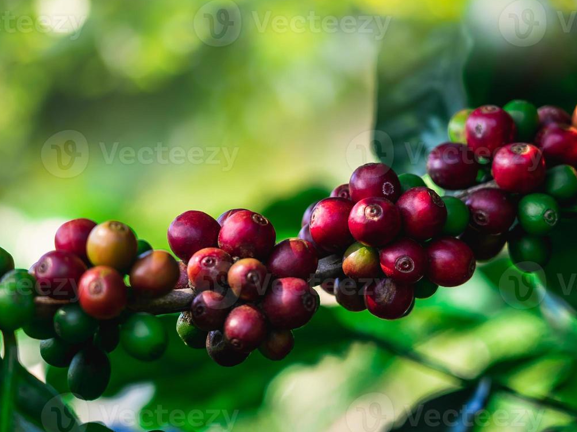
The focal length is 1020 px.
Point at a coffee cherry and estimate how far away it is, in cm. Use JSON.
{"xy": [11, 300], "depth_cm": 24.2}
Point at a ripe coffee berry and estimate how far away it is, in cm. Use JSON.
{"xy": [290, 303], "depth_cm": 25.1}
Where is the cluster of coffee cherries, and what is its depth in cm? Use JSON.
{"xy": [243, 284], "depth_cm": 25.1}
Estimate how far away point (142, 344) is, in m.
0.249
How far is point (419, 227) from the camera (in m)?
0.266
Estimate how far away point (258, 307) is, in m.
0.256
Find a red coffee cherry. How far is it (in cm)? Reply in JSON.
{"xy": [247, 235], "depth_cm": 26.1}
